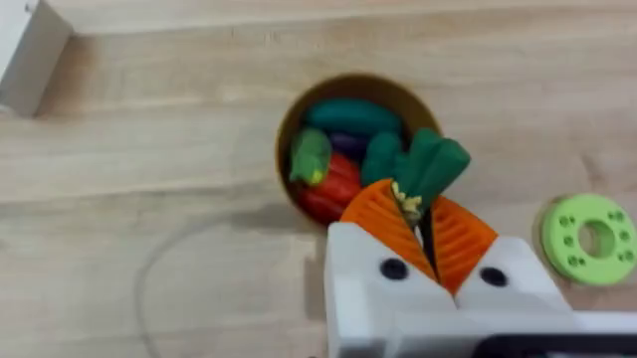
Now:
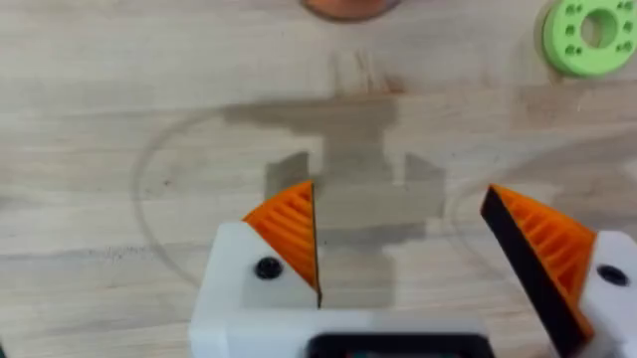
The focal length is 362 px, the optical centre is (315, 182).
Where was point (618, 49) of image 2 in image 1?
[621, 258]
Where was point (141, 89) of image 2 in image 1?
[147, 308]
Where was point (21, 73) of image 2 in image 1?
[31, 294]
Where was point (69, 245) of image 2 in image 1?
out of view
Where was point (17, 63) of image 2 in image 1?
[30, 284]
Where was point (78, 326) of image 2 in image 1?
out of view
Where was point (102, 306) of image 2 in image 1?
out of view
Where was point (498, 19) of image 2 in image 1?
[495, 228]
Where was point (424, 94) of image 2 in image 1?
hidden
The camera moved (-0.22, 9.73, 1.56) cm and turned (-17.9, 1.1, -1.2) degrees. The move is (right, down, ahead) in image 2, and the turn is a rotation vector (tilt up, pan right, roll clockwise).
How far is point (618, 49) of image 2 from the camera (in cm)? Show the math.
In image 1: (621, 258)
Lens distortion: small
Without the rotation = (621, 258) rotated by (17.9, -1.1, 1.2) degrees = (603, 150)
Shift in y = 150 - 49 = 101 px
Pixels from centre = 150 - 182 = -32 px
Depth = (focal length × move down - pixels from centre × move ahead) / shift = (362 × 9.73 - (-32) × 1.56) / 101 = (3522.26 - (-49.92)) / 101 = 3572.18 / 101 = 35.4 cm
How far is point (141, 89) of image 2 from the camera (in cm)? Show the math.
In image 1: (147, 308)
Lens distortion: small
Without the rotation = (147, 308) rotated by (17.9, -1.1, 1.2) degrees = (147, 187)
Shift in y = 187 - 89 = 98 px
Pixels from centre = 187 - 182 = 5 px
Depth = (focal length × move down - pixels from centre × move ahead) / shift = (362 × 9.73 - 5 × 1.56) / 98 = (3522.26 - 7.8) / 98 = 3514.46 / 98 = 35.9 cm
